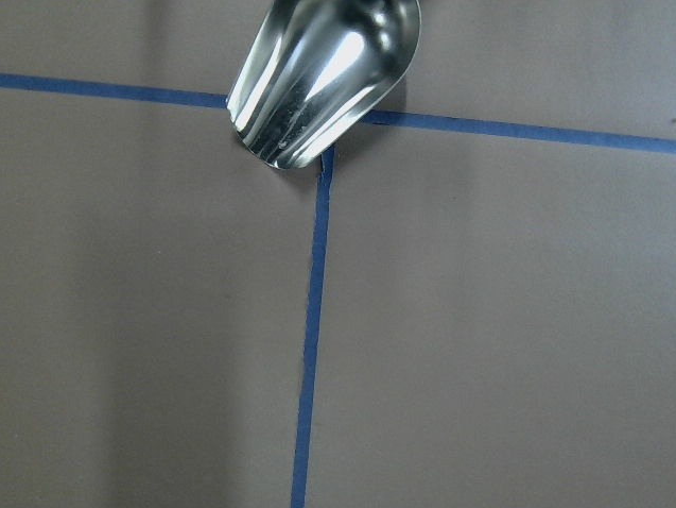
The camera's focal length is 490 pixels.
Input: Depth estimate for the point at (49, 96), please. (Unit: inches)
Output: 13.6 in
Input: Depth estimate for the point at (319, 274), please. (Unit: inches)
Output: 14.0 in
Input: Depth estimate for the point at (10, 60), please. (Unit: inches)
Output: 13.5 in
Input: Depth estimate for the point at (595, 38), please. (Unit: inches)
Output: 14.4 in
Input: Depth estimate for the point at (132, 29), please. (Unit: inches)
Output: 13.7 in
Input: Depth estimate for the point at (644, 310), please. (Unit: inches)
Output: 14.6 in
